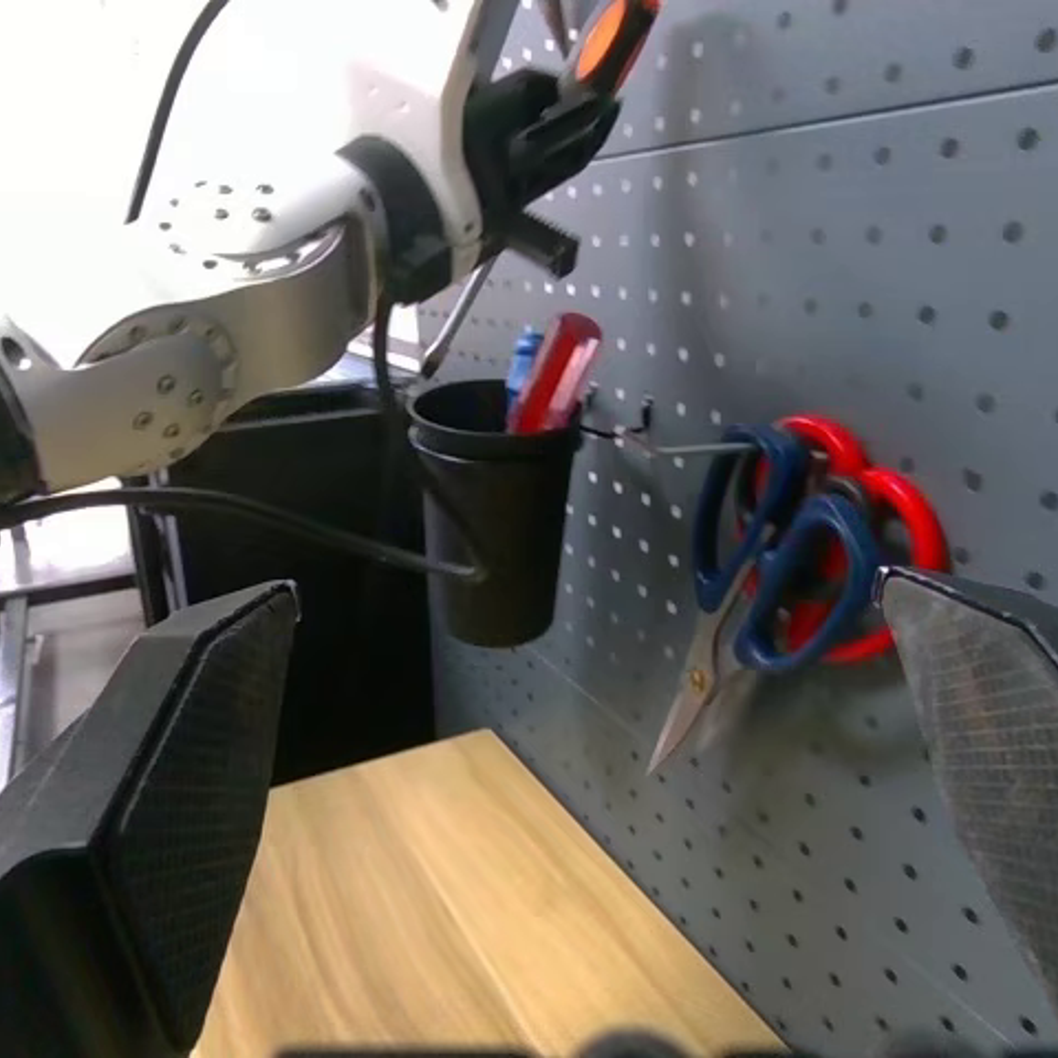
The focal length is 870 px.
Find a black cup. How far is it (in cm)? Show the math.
Location: (488, 616)
Edges: (488, 380), (522, 642)
Size in the image = √((522 − 488)² + (642 − 380)²) = 264 px
Physical size ≈ 13.0 cm
Distance = focal length × physical size / size in the image = 870 × 13.0 / 264 = 42.8 cm
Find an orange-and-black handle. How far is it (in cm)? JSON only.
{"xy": [609, 45], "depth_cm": 32.3}
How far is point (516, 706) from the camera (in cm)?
60.3
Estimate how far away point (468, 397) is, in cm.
41.5
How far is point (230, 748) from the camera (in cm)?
8.2
